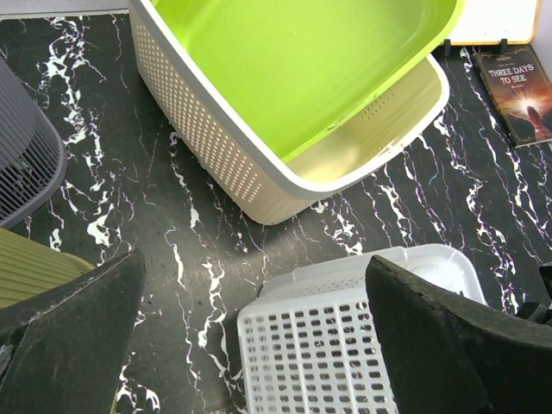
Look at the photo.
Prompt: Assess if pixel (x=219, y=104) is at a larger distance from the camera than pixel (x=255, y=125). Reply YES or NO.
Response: NO.

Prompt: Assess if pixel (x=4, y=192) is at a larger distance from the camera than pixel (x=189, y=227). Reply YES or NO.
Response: NO.

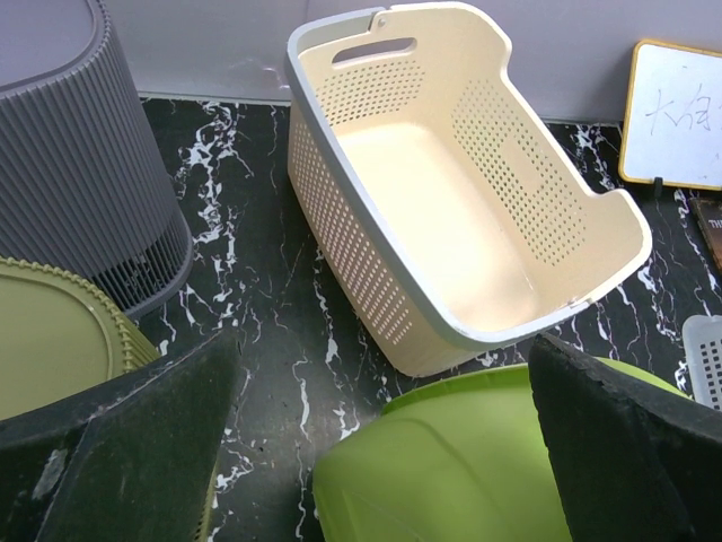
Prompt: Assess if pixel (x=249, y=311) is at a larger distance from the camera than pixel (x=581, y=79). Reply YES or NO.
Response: NO.

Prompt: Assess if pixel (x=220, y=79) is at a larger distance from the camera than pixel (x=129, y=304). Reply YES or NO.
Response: YES.

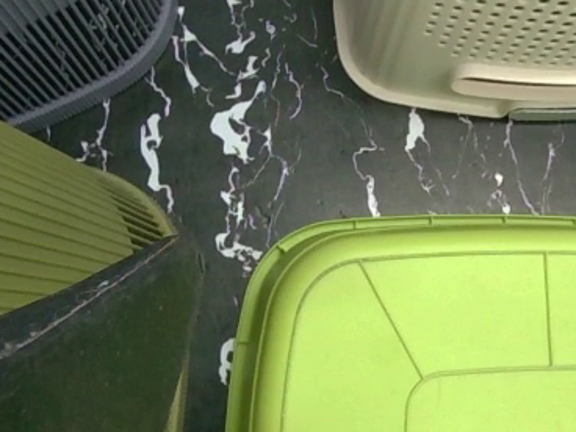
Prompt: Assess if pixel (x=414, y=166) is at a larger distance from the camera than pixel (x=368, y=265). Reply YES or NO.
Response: YES.

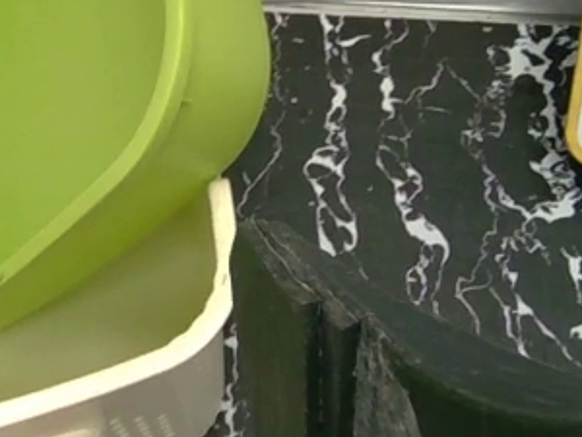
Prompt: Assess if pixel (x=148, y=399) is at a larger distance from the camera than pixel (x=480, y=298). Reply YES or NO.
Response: NO.

